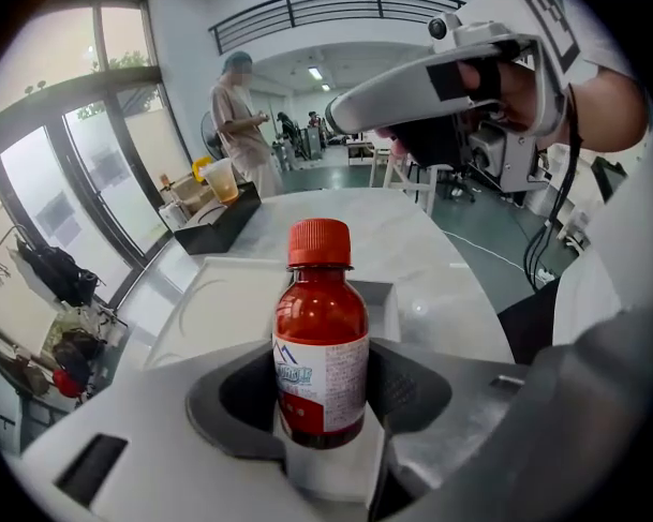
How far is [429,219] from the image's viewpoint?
34.0 centimetres

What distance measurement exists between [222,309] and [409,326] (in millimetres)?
228

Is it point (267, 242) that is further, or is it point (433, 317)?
point (267, 242)

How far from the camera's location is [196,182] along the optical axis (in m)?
1.884

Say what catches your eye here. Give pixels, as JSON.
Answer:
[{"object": "upright bottle", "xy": [318, 339]}]

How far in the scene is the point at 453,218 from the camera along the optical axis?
4.499ft

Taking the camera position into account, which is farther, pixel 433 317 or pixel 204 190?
pixel 204 190

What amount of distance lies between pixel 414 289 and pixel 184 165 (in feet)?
11.587

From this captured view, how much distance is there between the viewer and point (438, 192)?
68.07 inches

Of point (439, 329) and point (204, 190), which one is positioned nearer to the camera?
point (439, 329)

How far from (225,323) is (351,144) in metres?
3.006

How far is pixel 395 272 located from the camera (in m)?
0.252

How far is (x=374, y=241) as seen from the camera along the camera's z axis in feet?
1.005

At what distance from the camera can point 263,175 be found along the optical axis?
1.125m

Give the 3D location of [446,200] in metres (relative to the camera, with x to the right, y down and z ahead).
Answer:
(1.396, -0.690, 1.583)

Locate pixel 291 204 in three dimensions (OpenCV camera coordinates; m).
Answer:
(-0.104, -0.170, 0.458)

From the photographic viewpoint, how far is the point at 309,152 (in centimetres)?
384.5

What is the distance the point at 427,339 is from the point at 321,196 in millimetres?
440
